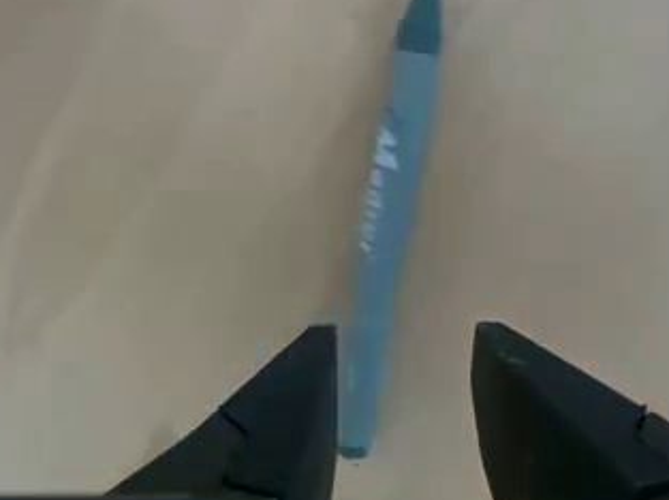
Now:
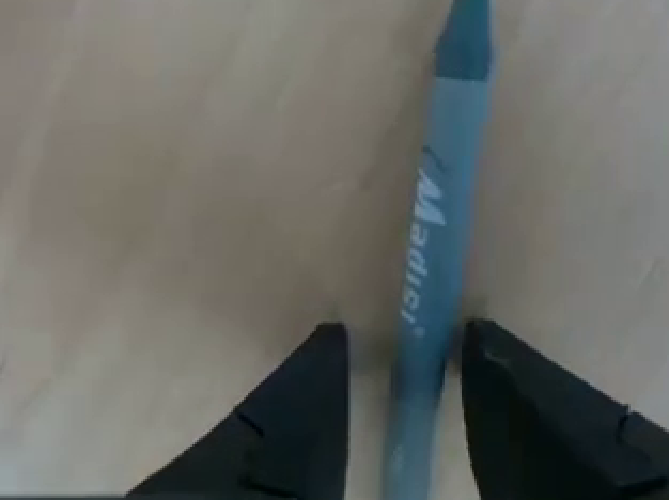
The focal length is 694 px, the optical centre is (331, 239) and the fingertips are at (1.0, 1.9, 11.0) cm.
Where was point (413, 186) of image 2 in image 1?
[373, 142]
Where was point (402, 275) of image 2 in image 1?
[361, 214]
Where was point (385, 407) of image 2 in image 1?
[343, 327]
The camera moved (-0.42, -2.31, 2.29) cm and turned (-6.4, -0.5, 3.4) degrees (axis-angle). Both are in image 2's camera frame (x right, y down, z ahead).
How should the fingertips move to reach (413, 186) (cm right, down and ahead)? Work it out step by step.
Match in image 1: (373, 142)
Lens distortion: small
Corrected for the turn = (373, 142) rotated by (6.4, 0.5, -3.4) degrees = (372, 59)
Parallax in y = 59 − 186 = -127 px
Pixels from centre = 59 − 239 = -180 px
Depth = (focal length × move down − pixels from centre × move ahead) ÷ parallax = (694 × (-2.31) − (-180) × 2.29) ÷ (-127) = (-1603.14 − (-412.2)) ÷ (-127) = -1190.94 ÷ (-127) = 9.4 cm
Right of the camera = (x − centre x) × depth ÷ focal length = (413 − 331) × 9.4 ÷ 694 = 1.1 cm
Down from the camera = (y − centre y) × depth ÷ focal length = (186 − 239) × 9.4 ÷ 694 = -0.7 cm
From the fingertips = (right, down, depth) − fingertips = (1.1, -0.7, 9.4) − (1.0, 1.9, 11.0) = (0.1, -2.6, -1.6) cm
Between the fingers? no
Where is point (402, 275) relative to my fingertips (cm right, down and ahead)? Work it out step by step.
Match in image 1: (361, 214)
Lens distortion: small
Corrected for the turn = (361, 214) rotated by (6.4, 0.5, -3.4) degrees = (364, 134)
Parallax in y = 134 − 275 = -141 px
Pixels from centre = 134 − 239 = -105 px
Depth = (focal length × move down − pixels from centre × move ahead) ÷ parallax = (694 × (-2.31) − (-105) × 2.29) ÷ (-141) = (-1603.14 − (-240.45)) ÷ (-141) = -1362.69 ÷ (-141) = 9.7 cm
Right of the camera = (x − centre x) × depth ÷ focal length = (402 − 331) × 9.7 ÷ 694 = 1.0 cm
Down from the camera = (y − centre y) × depth ÷ focal length = (275 − 239) × 9.7 ÷ 694 = 0.5 cm
From the fingertips = (right, down, depth) − fingertips = (1.0, 0.5, 9.7) − (1.0, 1.9, 11.0) = (0.0, -1.4, -1.3) cm
Between the fingers? maybe
